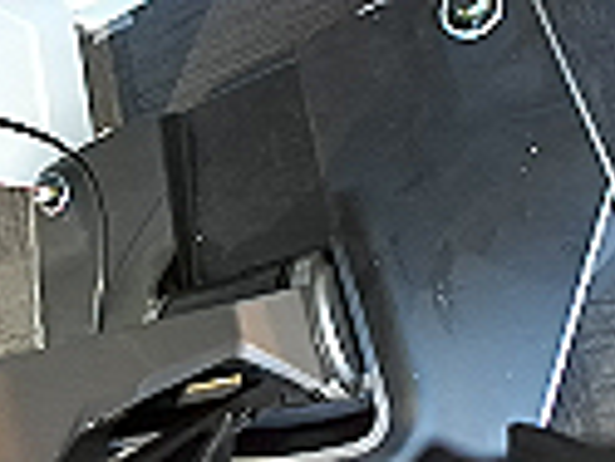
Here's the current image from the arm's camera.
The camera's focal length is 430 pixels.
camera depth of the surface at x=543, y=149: 375 millimeters
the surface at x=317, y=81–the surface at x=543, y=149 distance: 233 millimeters
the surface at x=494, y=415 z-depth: 358 millimeters
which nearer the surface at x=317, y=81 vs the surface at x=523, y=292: The surface at x=523, y=292
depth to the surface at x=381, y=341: 397 millimeters
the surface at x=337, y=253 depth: 384 millimeters
